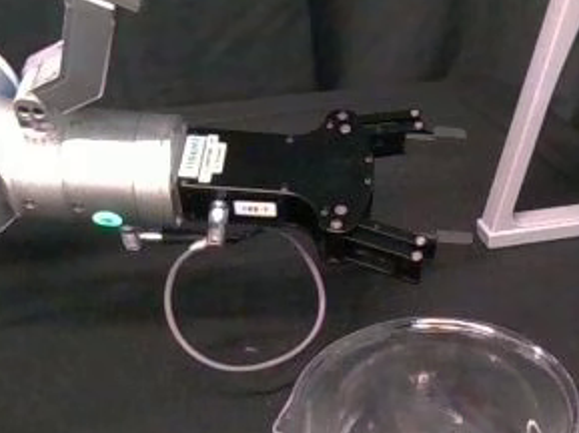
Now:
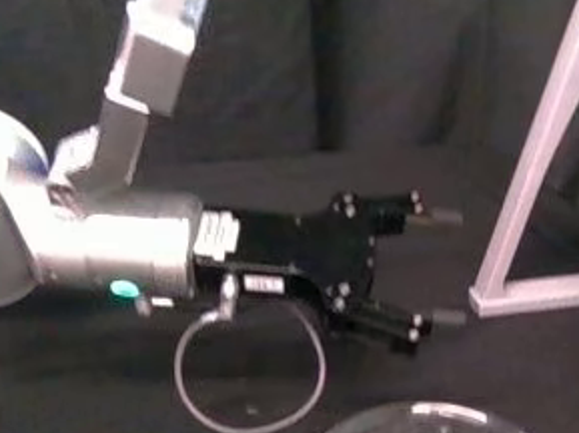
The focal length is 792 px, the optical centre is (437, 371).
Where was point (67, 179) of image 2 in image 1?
[33, 95]
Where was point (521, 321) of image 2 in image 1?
[532, 251]
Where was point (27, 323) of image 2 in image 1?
[15, 270]
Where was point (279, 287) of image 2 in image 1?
[271, 212]
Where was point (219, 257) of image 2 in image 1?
[205, 179]
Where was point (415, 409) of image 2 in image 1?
[416, 325]
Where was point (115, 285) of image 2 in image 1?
[97, 215]
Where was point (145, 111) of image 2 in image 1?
[109, 7]
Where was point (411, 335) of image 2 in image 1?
[414, 257]
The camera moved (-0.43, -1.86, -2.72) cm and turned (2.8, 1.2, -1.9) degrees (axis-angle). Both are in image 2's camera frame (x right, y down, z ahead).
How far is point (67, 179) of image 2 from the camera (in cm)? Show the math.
Match in image 1: (33, 95)
Lens distortion: small
Without the rotation = (33, 95) rotated by (-2.8, -1.2, 1.9) degrees = (27, 122)
Disparity in y = 122 - 179 = -57 px
Pixels from centre = 122 - 371 = -249 px
Depth = (focal length * move down - pixels from centre * move ahead) / disparity = (792 * (-1.86) - (-249) * (-2.72)) / (-57) = (-1473.12 - 677.28) / (-57) = -2150.4 / (-57) = 37.7 cm
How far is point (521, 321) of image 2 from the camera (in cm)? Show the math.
Match in image 1: (532, 251)
Lens distortion: small
Without the rotation = (532, 251) rotated by (-2.8, -1.2, 1.9) degrees = (518, 293)
Disparity in y = 293 - 321 = -28 px
Pixels from centre = 293 - 371 = -78 px
Depth = (focal length * move down - pixels from centre * move ahead) / disparity = (792 * (-1.86) - (-78) * (-2.72)) / (-28) = (-1473.12 - 212.16) / (-28) = -1685.28 / (-28) = 60.2 cm
